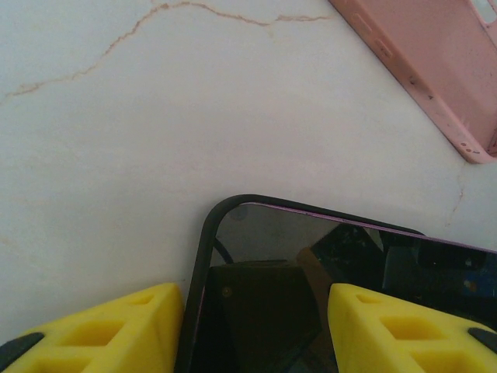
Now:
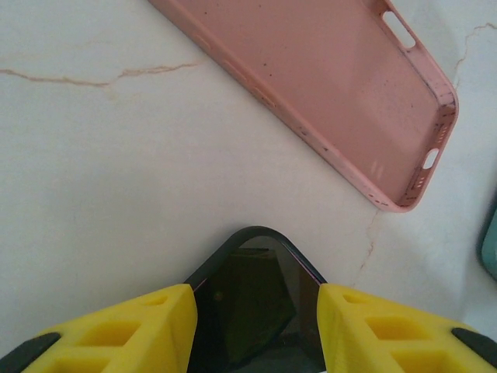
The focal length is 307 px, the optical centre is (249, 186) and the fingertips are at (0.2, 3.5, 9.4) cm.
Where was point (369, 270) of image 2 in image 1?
[460, 214]
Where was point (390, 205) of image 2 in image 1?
[482, 153]
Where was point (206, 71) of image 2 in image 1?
[336, 25]
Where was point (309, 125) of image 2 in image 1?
[418, 74]
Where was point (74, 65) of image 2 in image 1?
[245, 7]
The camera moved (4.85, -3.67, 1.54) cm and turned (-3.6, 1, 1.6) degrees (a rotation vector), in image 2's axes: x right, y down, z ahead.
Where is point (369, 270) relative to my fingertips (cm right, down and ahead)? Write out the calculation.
Match in image 1: (460, 214)
Lens distortion: small
Corrected for the turn = (460, 214) rotated by (3.6, -1, -1.6) degrees = (452, 189)
Shift in x = 452 − 369 = 83 px
Pixels from centre = 452 − 249 = 203 px
Depth = (focal length × move right − pixels from centre × move ahead) ÷ shift = (307 × 4.85 − 203 × 1.54) ÷ 83 = (1488.95 − 312.62) ÷ 83 = 1176.33 ÷ 83 = 14.2 cm
Right of the camera = (x − centre x) × depth ÷ focal length = (369 − 249) × 14.2 ÷ 307 = 5.6 cm
Down from the camera = (y − centre y) × depth ÷ focal length = (270 − 186) × 14.2 ÷ 307 = 3.9 cm
From the fingertips = (right, down, depth) − fingertips = (5.6, 3.9, 14.2) − (0.2, 3.5, 9.4) = (5.4, 0.4, 4.8) cm
Is that point where the fingertips would close? no
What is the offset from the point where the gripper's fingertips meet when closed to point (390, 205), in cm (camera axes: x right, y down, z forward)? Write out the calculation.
Match in image 1: (482, 153)
Lens distortion: small
Corrected for the turn = (482, 153) rotated by (3.6, -1, -1.6) degrees = (475, 127)
Shift in x = 475 − 390 = 85 px
Pixels from centre = 475 − 249 = 226 px
Depth = (focal length × move right − pixels from centre × move ahead) ÷ shift = (307 × 4.85 − 226 × 1.54) ÷ 85 = (1488.95 − 348.04) ÷ 85 = 1140.91 ÷ 85 = 13.4 cm
Right of the camera ≈ 6.3 cm
Down from the camera ≈ 0.9 cm
From the fingertips = (right, down, depth) − fingertips = (6.3, 0.9, 13.4) − (0.2, 3.5, 9.4) = (6.1, -2.6, 4.0) cm
Is that point where the fingertips would close? no
